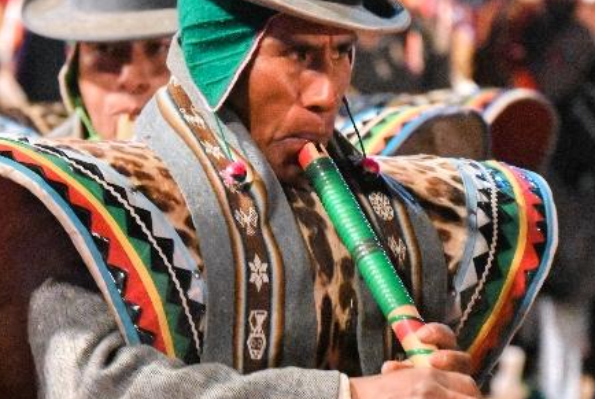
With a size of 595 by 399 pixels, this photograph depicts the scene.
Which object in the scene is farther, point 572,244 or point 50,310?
point 572,244

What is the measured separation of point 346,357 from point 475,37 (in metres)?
9.68

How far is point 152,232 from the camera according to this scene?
526 centimetres

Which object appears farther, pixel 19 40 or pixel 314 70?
pixel 19 40

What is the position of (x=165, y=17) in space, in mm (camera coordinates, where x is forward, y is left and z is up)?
(8069, 226, 312)

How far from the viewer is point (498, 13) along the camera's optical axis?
15.1 meters

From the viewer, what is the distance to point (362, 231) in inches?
210

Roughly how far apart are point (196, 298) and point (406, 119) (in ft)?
10.4

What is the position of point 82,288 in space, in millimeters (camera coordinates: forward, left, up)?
(5294, 241, -100)

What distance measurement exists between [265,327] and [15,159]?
34 centimetres

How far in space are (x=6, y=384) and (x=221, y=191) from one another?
72cm

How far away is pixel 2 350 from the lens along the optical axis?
5.86m

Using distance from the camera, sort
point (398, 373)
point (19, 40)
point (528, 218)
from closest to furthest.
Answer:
point (398, 373), point (528, 218), point (19, 40)

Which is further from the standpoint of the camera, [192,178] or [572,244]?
[572,244]

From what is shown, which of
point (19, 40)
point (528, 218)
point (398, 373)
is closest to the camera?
point (398, 373)

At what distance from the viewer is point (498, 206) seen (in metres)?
5.84

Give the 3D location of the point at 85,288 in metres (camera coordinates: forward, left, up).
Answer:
(5.30, 0.24, -0.10)

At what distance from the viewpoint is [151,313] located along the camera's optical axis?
17.0 ft

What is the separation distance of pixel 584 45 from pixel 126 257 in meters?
10.1

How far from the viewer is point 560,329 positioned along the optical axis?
15325 mm

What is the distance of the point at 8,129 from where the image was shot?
28.7ft

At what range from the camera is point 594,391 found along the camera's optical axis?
1554 cm

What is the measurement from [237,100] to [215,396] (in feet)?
2.10
